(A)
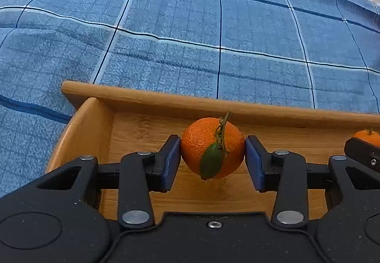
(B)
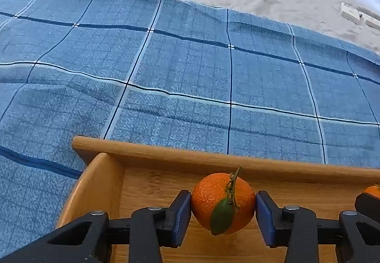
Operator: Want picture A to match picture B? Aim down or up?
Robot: Up
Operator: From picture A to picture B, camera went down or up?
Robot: Up
